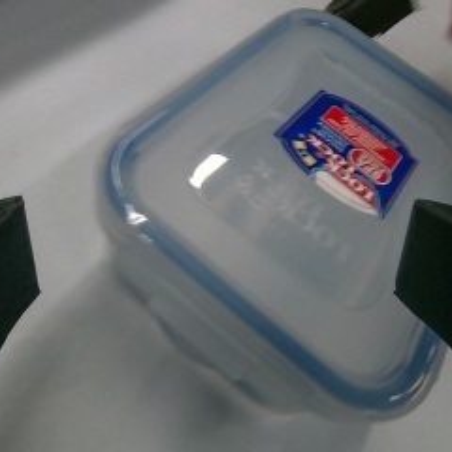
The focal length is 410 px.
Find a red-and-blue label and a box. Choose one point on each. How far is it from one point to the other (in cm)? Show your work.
Red-and-blue label: pixel (349, 153), depth ≈ 11.8 cm
Box: pixel (279, 234), depth ≈ 10.1 cm
Difference across the image ≈ 3.3 cm
Depth difference = 11.8 − 10.1 = 1.7 cm
Straight-line distance = √(difference across the image² + depth difference²) = √(3.3² + 1.7²) = 3.7 cm
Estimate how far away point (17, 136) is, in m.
0.156
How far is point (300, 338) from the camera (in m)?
0.091
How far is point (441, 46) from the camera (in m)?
0.275
